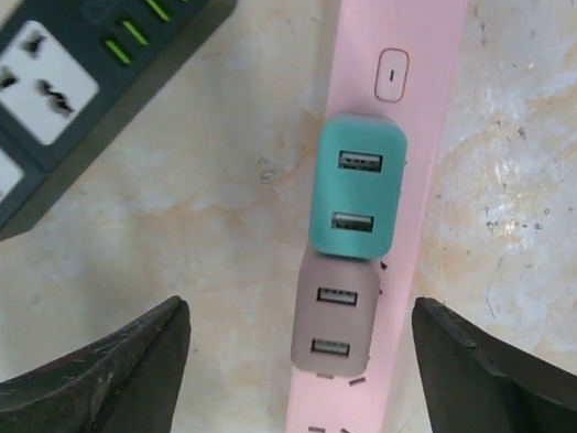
Question: Which way would a fan aimed from the black power strip near (101,33) at the plug near (363,142) push the air, left or right as seen by the camera?
Answer: right

Question: Suppose the robot spins its wrist half a turn around the camera's viewing axis. Would the plug near (363,142) then appear right or left of the black power strip near (101,33)?
Answer: left

